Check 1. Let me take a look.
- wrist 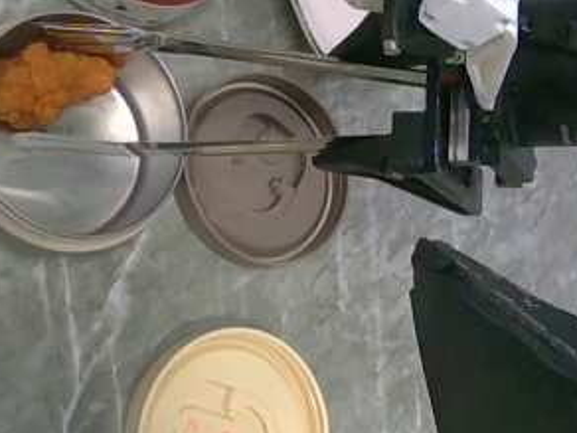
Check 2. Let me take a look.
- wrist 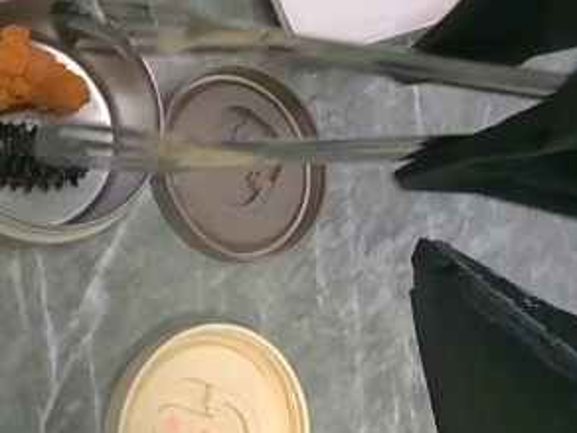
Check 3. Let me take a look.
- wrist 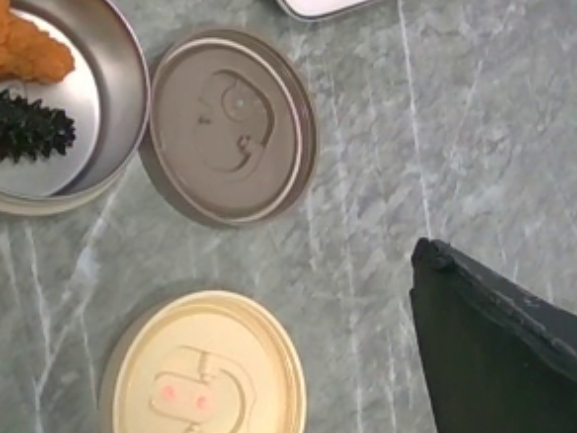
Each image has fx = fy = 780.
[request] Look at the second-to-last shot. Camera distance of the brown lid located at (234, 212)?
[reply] About 17.6 inches
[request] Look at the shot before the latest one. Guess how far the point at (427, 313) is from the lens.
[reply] About 5.6 inches
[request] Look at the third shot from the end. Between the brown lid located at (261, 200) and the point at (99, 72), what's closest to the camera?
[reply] The point at (99, 72)
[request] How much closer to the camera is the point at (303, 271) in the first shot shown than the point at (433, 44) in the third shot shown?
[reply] 4.0 inches
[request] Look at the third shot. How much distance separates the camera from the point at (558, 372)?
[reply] About 3.5 inches
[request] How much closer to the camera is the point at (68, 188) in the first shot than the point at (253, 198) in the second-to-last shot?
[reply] 2.6 inches
